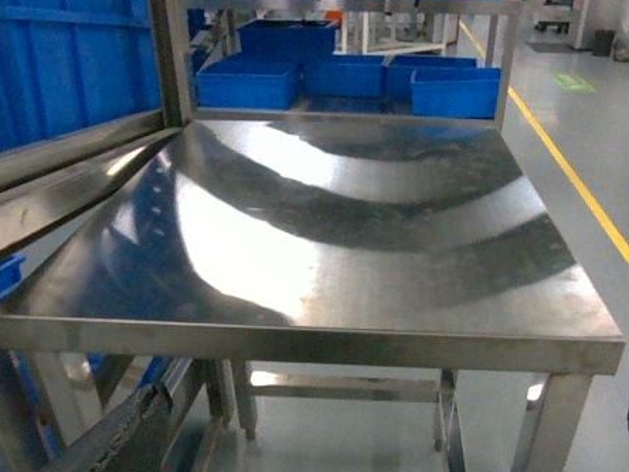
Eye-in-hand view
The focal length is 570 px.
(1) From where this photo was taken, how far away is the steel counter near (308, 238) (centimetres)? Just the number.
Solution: 62.6
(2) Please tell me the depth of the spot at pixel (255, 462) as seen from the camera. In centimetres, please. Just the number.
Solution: 132.5
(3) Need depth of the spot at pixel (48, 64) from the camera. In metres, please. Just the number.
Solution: 0.775
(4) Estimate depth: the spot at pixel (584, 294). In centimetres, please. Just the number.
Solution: 50.4
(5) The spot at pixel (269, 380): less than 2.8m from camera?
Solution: Yes
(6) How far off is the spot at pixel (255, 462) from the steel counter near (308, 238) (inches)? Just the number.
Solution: 35.0
